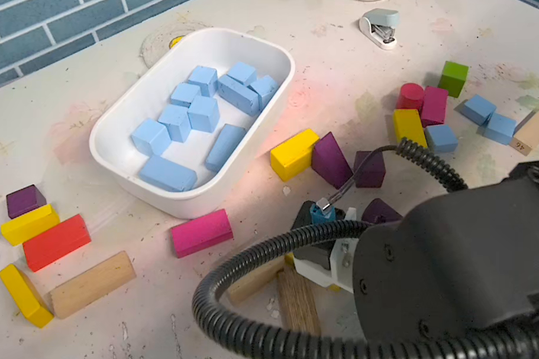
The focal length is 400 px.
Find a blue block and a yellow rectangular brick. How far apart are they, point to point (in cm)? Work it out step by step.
Blue block: at (151, 139), depth ≈ 46.0 cm
Yellow rectangular brick: at (29, 302), depth ≈ 35.9 cm
Offset across the image ≈ 15.8 cm
Depth offset = 46.0 − 35.9 = 10.1 cm
Total distance = √(offset across the image² + depth offset²) = √(15.8² + 10.1²) = 18.8 cm
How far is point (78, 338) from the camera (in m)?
0.363
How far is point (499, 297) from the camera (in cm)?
11.5
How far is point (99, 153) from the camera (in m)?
0.429
